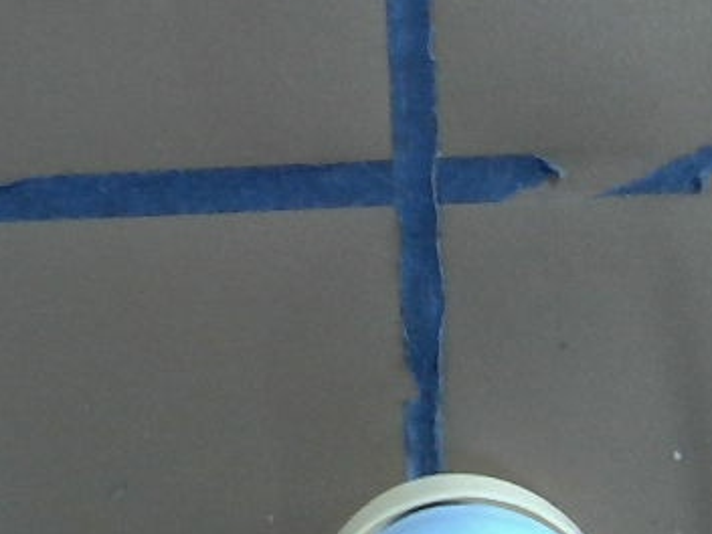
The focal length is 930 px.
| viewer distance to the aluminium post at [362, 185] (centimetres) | no aluminium post visible |
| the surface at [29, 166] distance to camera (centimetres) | 20.3 |
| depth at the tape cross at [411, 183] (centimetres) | 20.2 |
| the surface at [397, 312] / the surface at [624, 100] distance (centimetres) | 6.5 |
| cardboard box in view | 0 |
